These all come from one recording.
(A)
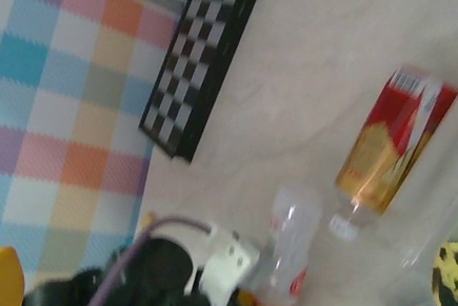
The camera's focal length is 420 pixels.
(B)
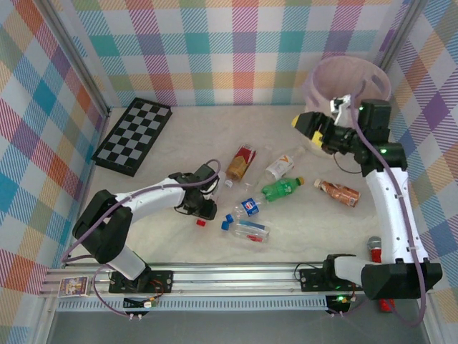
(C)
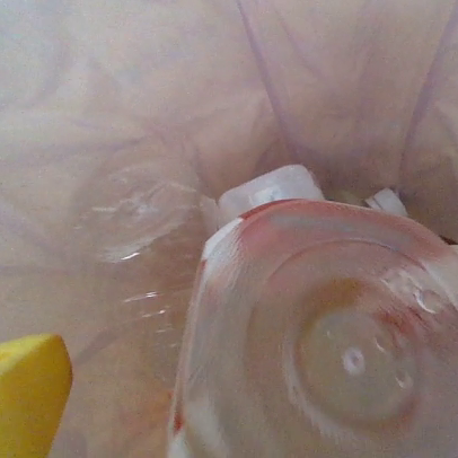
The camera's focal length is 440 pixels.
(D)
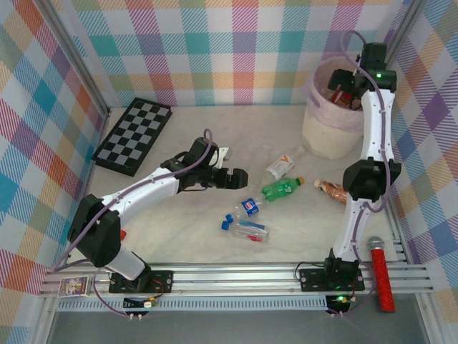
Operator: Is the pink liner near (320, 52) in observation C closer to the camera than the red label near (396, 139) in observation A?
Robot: yes
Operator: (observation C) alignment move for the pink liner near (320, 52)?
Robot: right: 1.4 cm, up: 4.2 cm
